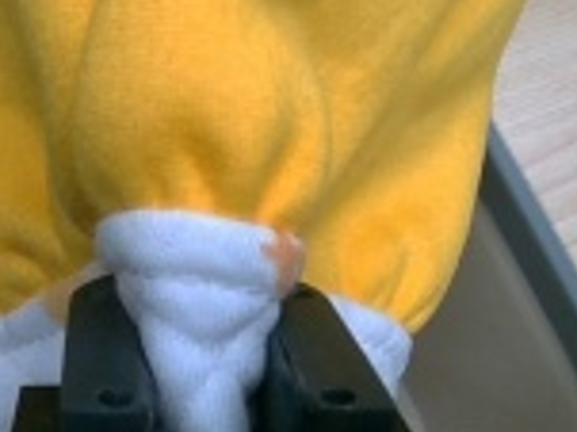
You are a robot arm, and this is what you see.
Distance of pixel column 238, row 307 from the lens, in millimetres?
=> 85 mm.
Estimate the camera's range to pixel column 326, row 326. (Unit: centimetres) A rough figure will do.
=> 9 cm.
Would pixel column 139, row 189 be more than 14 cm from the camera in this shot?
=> No.
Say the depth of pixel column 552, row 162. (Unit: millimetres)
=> 305 mm.
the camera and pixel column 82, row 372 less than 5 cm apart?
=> No.
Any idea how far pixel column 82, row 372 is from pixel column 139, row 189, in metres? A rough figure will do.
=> 0.02 m.
